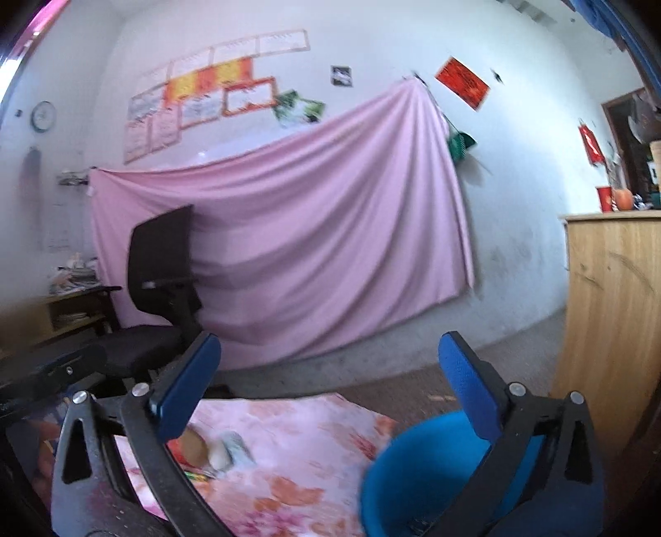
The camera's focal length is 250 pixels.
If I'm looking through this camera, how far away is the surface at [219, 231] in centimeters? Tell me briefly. Approximately 103.1 centimetres.
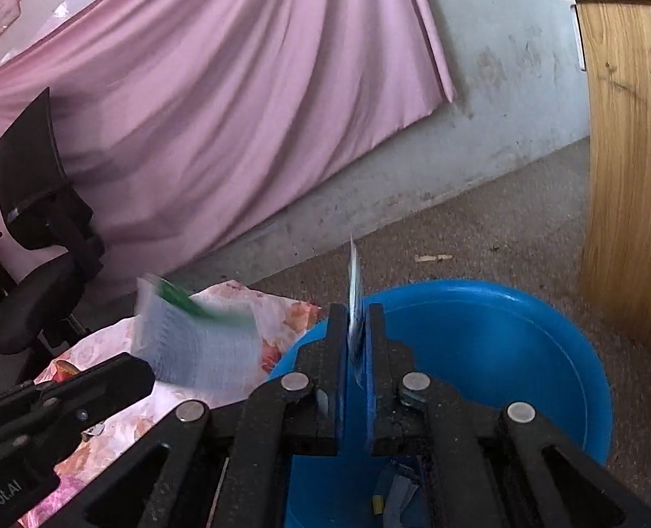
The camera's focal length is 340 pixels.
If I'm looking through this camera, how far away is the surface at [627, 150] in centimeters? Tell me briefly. Approximately 37.9 centimetres.
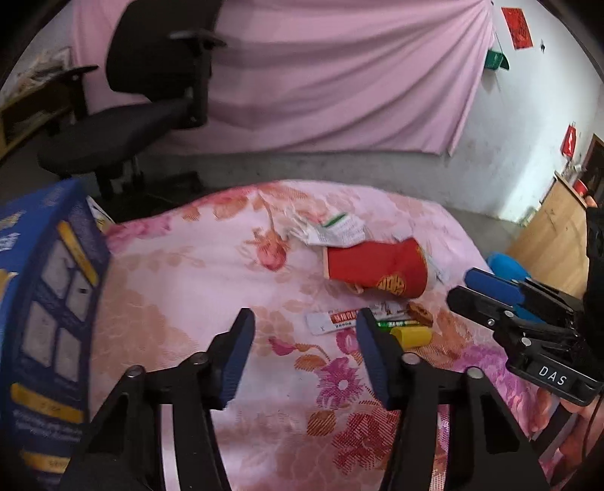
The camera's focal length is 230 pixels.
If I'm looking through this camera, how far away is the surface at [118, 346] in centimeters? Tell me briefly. Approximately 9.6 centimetres.
